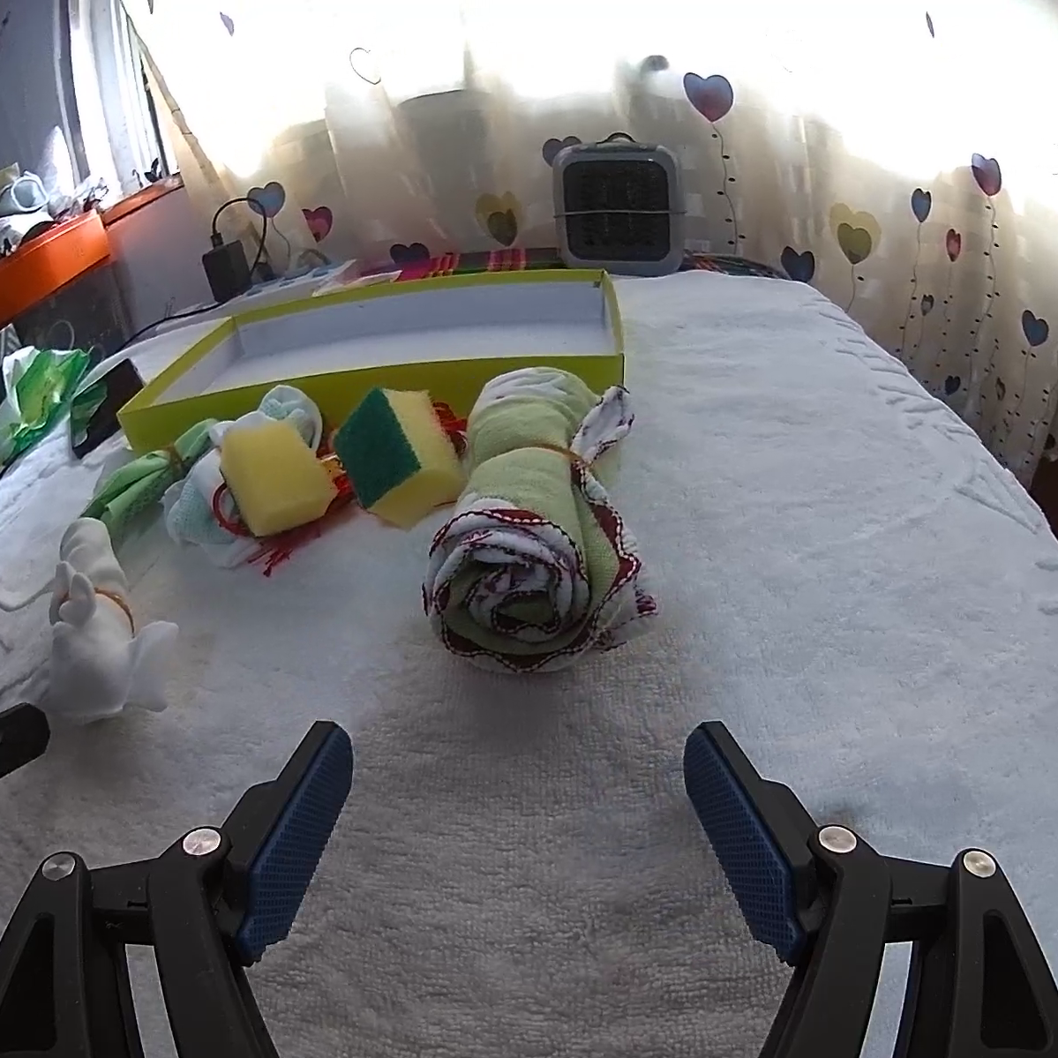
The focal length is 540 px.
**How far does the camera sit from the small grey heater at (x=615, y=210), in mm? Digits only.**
390

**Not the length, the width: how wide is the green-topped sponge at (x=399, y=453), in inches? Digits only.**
1.4

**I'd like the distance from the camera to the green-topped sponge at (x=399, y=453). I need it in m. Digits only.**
0.168

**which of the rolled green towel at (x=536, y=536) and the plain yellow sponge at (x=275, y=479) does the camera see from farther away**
plain yellow sponge

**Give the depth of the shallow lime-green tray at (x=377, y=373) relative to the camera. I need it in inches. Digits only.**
8.6

